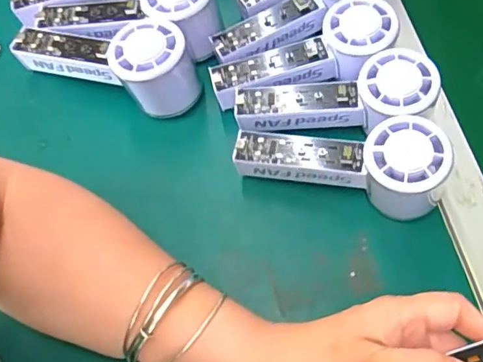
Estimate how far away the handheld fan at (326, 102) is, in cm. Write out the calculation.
Edges: (239, 128), (439, 74)
Physical size ≈ 15.8 cm
Size in pixels = √((439 − 239)² + (128 − 74)²) = 207 px
Focal length ≈ 510 px
Distance = focal length × physical size ÷ size in pixels = 510 × 15.8 ÷ 207 = 38.9 cm
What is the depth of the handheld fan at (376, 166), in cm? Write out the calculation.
Edges: (240, 175), (454, 155)
Physical size ≈ 15.6 cm
Size in pixels = √((454 − 240)² + (175 − 155)²) = 215 px
Distance = focal length × physical size ÷ size in pixels = 510 × 15.6 ÷ 215 = 37.0 cm
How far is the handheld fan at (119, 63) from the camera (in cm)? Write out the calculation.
Edges: (19, 31), (199, 101)
Physical size ≈ 15.5 cm
Size in pixels = √((199 − 19)² + (101 − 31)²) = 193 px
Distance = focal length × physical size ÷ size in pixels = 510 × 15.5 ÷ 193 = 41.0 cm
